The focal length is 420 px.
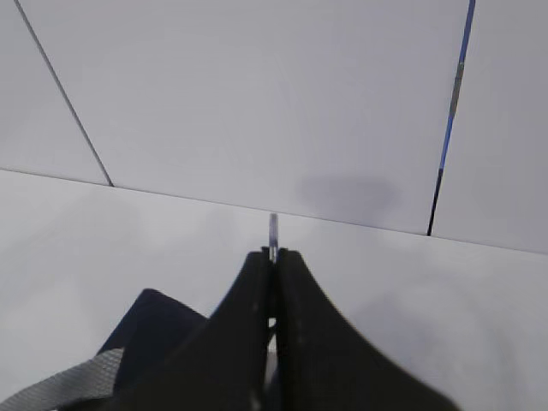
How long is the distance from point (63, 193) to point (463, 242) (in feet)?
1.60

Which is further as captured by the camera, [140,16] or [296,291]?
[140,16]

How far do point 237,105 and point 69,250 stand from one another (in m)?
0.26

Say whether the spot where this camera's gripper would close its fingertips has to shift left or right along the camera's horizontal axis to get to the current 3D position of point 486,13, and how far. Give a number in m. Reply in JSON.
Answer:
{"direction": "right", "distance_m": 0.135}

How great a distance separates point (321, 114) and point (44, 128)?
35.5 centimetres

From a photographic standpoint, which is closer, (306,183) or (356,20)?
(356,20)

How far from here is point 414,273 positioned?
401 millimetres

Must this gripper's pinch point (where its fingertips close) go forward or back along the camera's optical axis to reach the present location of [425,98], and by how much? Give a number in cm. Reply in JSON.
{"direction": "forward", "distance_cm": 20.2}

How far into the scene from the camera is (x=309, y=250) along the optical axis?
0.44 m

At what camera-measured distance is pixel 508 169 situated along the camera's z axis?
0.34m

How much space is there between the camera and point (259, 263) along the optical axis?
0.11 metres

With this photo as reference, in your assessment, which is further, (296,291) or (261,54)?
(261,54)

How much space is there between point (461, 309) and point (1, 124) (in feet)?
1.88

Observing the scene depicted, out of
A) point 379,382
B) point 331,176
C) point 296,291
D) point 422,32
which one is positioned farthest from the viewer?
point 331,176

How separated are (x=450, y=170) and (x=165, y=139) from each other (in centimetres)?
28.9

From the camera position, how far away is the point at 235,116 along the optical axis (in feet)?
1.31

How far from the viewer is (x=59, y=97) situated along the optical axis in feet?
1.53

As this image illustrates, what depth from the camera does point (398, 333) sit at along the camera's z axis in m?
0.36

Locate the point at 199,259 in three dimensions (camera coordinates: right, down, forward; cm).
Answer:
(-8.1, 7.3, 44.7)

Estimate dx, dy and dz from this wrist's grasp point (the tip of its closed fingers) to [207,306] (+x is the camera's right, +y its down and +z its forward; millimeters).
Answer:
(-64, 85, 280)

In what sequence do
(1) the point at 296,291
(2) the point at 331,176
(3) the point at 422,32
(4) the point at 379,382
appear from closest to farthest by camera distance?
(4) the point at 379,382 < (1) the point at 296,291 < (3) the point at 422,32 < (2) the point at 331,176

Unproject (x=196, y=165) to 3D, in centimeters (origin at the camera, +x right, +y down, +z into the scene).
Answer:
(-8.9, -2.7, 47.3)

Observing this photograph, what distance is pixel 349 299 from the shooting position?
1.277ft

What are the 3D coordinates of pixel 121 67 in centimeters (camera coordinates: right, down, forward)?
(-14.8, -11.7, 40.4)

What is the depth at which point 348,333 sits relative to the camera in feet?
0.25

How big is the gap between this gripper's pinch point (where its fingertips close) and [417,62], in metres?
0.24

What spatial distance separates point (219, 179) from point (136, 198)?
0.421ft
